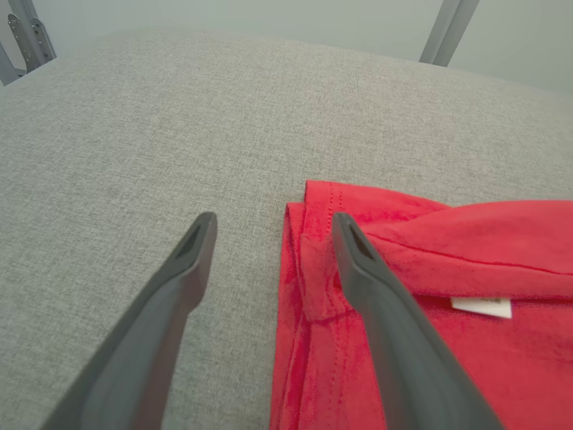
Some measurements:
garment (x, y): [481, 262]
